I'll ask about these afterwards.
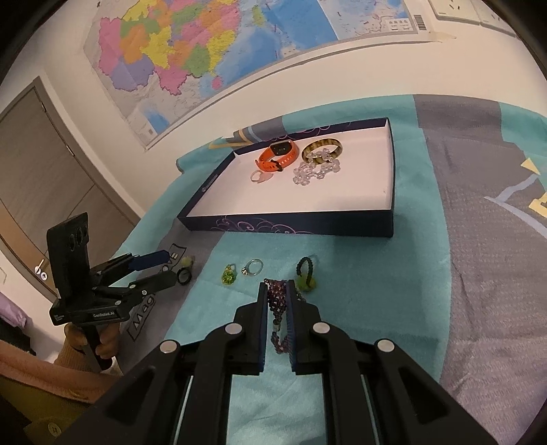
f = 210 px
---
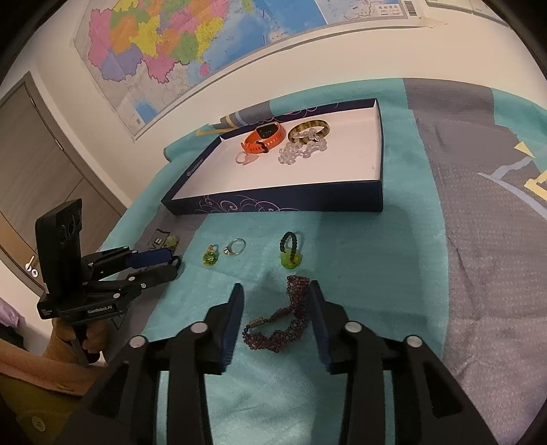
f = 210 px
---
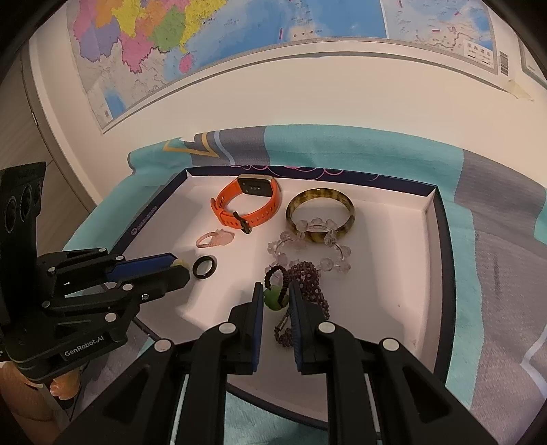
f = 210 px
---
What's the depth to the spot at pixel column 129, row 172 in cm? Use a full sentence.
The photo places the spot at pixel column 129, row 172 at a depth of 55.2 cm.
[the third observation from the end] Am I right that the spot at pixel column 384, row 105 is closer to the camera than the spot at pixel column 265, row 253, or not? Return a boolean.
false
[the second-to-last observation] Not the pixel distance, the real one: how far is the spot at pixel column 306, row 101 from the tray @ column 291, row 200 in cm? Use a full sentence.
Taking depth into account, the spot at pixel column 306, row 101 and the tray @ column 291, row 200 are 25.7 cm apart.
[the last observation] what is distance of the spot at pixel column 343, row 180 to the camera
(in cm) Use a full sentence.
The depth of the spot at pixel column 343, row 180 is 18.4 cm.
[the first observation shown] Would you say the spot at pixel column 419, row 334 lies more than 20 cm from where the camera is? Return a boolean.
false
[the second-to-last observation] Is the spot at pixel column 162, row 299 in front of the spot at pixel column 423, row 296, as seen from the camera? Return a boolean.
false
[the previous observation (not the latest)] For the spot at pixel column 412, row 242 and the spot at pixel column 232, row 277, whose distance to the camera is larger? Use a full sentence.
As for the spot at pixel column 412, row 242 and the spot at pixel column 232, row 277, the farther away is the spot at pixel column 232, row 277.
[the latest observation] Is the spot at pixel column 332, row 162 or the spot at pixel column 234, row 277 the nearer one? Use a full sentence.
Between the spot at pixel column 234, row 277 and the spot at pixel column 332, row 162, the nearer to the camera turns out to be the spot at pixel column 234, row 277.
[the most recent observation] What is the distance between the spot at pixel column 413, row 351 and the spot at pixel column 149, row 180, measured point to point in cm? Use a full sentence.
The Euclidean distance from the spot at pixel column 413, row 351 to the spot at pixel column 149, row 180 measures 47.0 cm.
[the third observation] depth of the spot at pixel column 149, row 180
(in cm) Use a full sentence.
In camera coordinates, the spot at pixel column 149, row 180 has a depth of 35.9 cm.
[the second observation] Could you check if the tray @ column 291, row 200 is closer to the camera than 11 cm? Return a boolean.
false
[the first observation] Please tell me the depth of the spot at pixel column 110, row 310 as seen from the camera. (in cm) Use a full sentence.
From where the picture was taken, the spot at pixel column 110, row 310 is about 13.8 cm away.
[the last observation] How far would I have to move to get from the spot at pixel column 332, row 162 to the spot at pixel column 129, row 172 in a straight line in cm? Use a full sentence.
The distance separating the spot at pixel column 332, row 162 and the spot at pixel column 129, row 172 is roughly 64.9 cm.
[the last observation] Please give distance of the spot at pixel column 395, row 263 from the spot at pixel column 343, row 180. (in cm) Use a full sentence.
Measured point to point, the spot at pixel column 395, row 263 and the spot at pixel column 343, row 180 are 8.9 cm apart.
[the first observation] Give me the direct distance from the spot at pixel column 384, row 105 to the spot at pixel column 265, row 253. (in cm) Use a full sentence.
From the spot at pixel column 384, row 105 to the spot at pixel column 265, row 253 it is 30.1 cm.
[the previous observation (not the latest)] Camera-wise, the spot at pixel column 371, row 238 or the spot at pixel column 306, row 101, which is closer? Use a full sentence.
Of the spot at pixel column 306, row 101 and the spot at pixel column 371, row 238, the one nearer the lens is the spot at pixel column 371, row 238.
